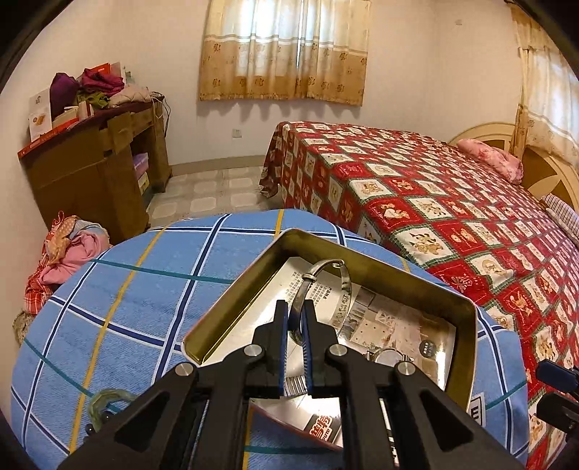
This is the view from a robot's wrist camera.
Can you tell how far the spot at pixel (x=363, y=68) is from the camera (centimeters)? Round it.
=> 150 cm
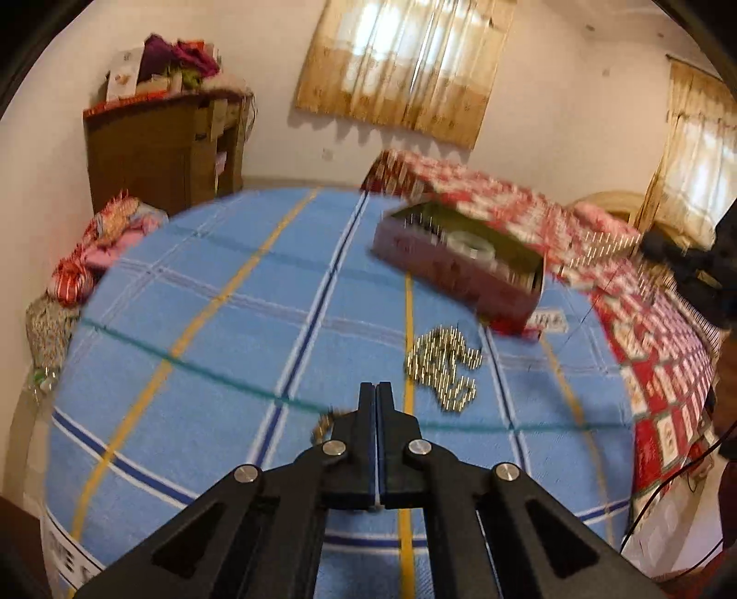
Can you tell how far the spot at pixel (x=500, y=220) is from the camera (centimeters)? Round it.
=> 63 cm
